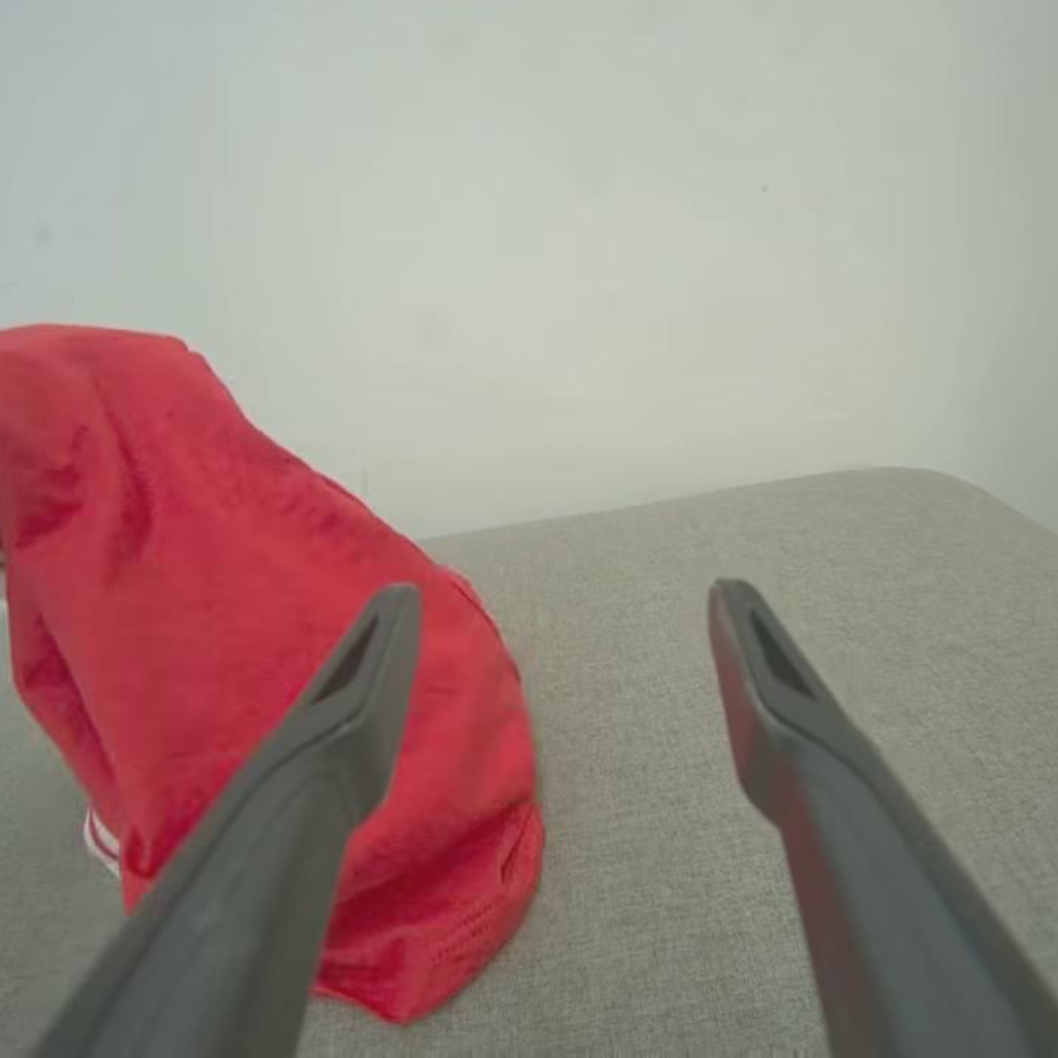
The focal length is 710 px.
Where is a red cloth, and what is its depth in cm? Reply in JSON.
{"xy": [200, 560], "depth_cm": 23.1}
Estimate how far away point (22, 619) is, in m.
0.216
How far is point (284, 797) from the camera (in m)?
0.072
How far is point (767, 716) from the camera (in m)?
0.083
